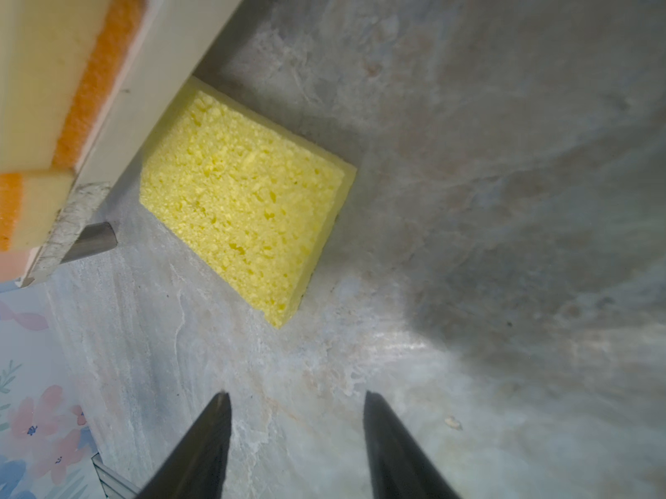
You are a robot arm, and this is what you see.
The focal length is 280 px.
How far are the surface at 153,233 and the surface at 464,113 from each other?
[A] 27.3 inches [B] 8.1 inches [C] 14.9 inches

[B]

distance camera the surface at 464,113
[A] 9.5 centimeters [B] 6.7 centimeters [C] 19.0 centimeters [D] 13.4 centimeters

[A]

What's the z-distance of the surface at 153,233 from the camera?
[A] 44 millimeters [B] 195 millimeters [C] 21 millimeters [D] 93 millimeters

[B]

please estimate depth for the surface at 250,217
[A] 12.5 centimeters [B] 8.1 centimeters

[A]

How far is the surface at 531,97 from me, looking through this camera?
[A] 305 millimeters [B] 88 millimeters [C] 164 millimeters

[B]

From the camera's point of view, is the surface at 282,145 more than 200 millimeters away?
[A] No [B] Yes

[A]

